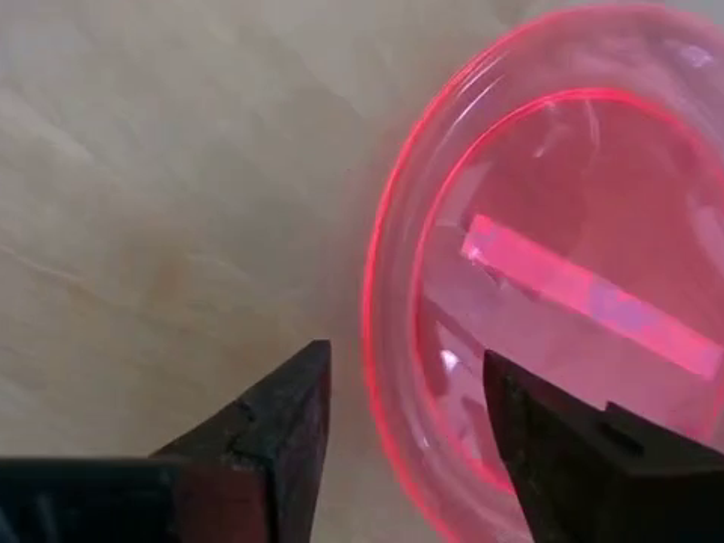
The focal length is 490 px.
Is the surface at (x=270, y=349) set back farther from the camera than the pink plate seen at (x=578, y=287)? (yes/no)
no

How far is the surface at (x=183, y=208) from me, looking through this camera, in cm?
11cm

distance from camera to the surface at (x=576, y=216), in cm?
14cm

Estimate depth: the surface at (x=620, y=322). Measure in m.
0.14m

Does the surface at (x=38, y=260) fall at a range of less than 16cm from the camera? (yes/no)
yes

